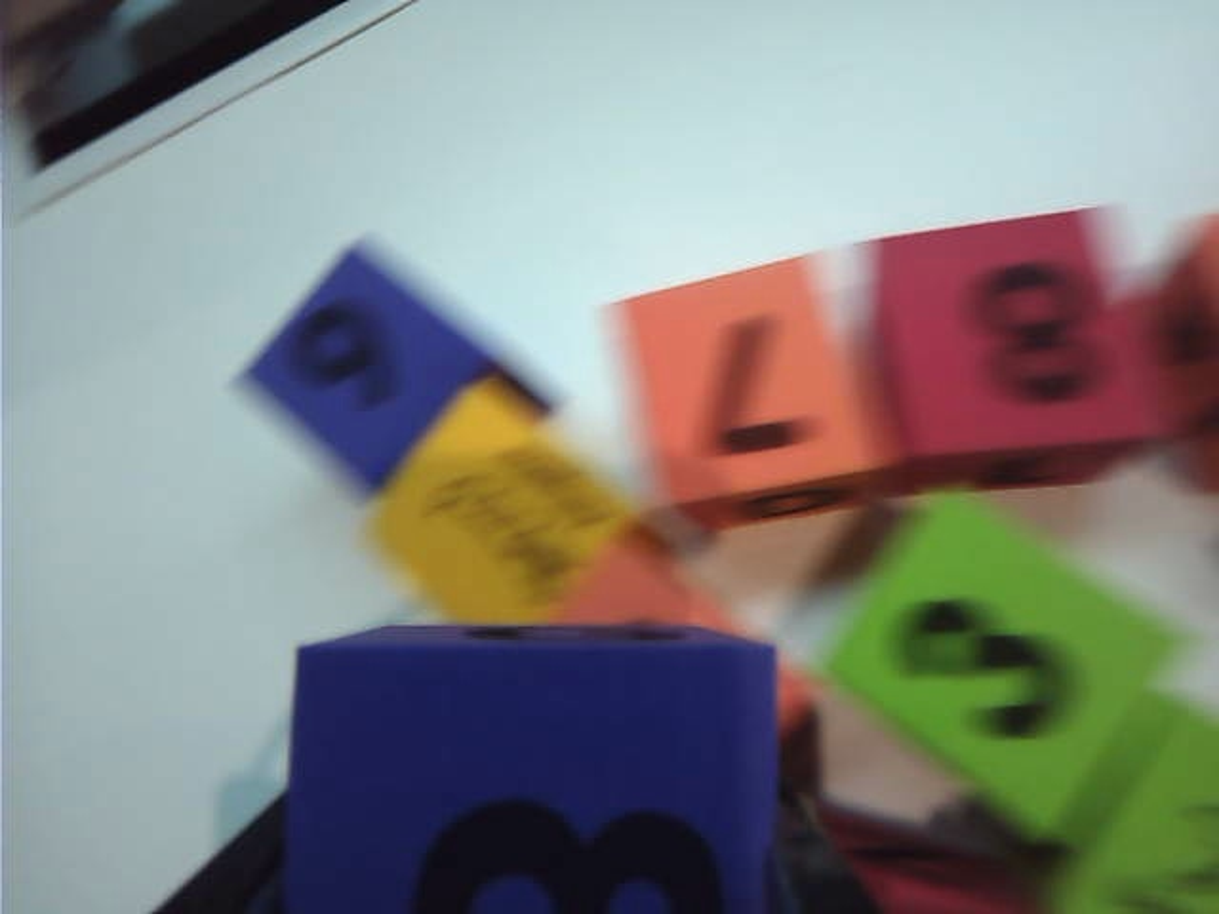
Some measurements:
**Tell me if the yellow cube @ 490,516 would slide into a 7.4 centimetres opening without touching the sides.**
Yes.

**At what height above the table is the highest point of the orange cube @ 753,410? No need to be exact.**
5 centimetres.

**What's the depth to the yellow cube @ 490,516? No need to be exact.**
19 centimetres.

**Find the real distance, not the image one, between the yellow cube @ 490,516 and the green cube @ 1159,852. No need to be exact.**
14 centimetres.

